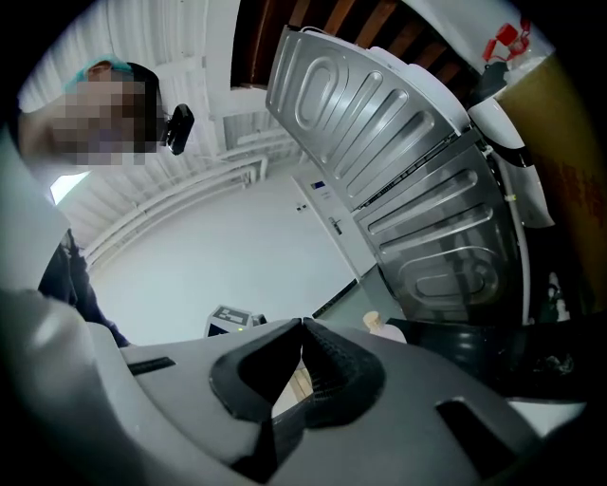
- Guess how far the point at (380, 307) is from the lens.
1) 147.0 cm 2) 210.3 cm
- 2
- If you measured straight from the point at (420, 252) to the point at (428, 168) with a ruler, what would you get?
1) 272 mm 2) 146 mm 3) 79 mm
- 1
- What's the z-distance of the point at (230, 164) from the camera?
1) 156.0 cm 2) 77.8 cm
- 1
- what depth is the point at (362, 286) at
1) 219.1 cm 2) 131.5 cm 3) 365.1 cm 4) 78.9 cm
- 1
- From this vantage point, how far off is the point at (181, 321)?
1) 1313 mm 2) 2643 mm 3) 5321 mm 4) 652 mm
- 1
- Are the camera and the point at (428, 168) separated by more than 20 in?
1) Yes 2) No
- 2
